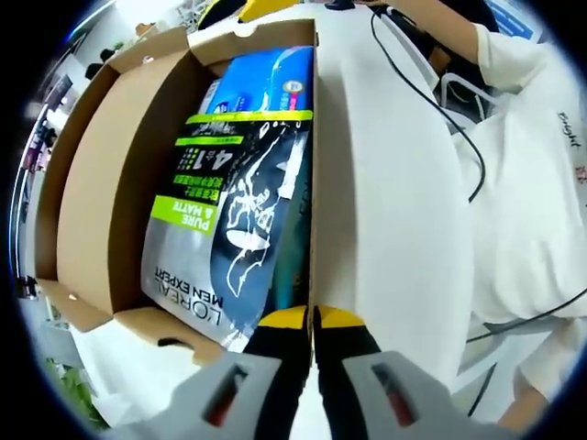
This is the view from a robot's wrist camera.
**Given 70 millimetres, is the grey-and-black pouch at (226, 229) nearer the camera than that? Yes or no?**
no

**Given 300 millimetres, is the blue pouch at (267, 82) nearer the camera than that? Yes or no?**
yes

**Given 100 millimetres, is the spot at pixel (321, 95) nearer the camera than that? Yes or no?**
no

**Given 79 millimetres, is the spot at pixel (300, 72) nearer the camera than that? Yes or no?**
no

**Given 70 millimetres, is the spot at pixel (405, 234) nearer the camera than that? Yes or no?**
no

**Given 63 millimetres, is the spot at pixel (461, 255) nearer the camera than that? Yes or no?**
no

